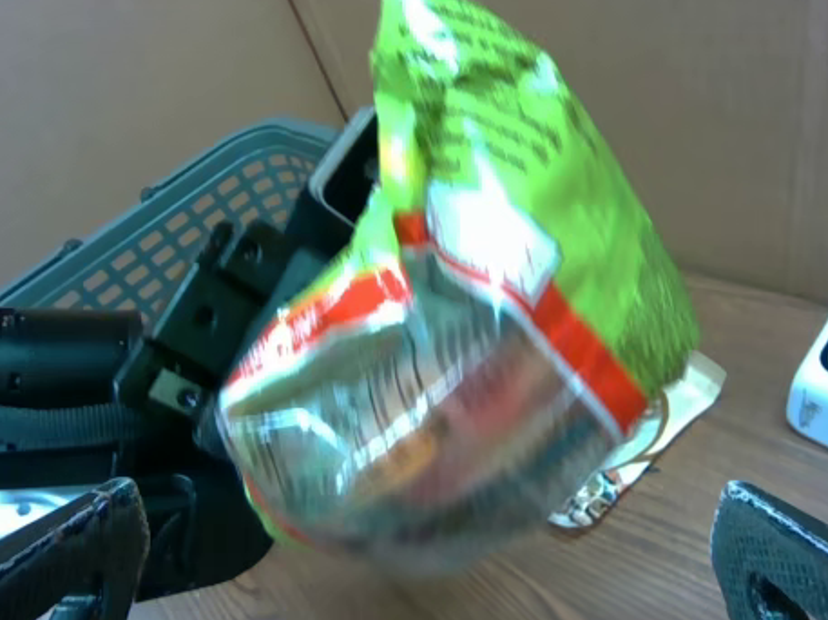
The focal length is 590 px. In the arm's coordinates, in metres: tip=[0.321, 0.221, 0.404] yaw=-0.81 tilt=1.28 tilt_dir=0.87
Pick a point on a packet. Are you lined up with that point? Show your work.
Packet: at (444, 383)
Spot straight below the gripper: (449, 545)
Offset right in the image ≈ 0.007 m
Offset up in the image ≈ 0.016 m
Image right, in the arm's axes = (cos(yaw), sin(yaw)) = (cos(-0.81), sin(-0.81)) = (0.689, -0.724)
Image up, in the arm's axes = (-sin(yaw), cos(yaw)) = (0.724, 0.689)
Move = offset right · image right + offset up · image up = 0.007 · (0.689, -0.724) + 0.016 · (0.724, 0.689) = (0.016, 0.006) m
Goal = tip + move = (0.321, 0.221) + (0.016, 0.006) = (0.337, 0.227) m
Length of the move = √(0.016² + 0.006²) = 0.017 m
Lined up (within 0.02 m)? 0.017 < 0.02, so yes
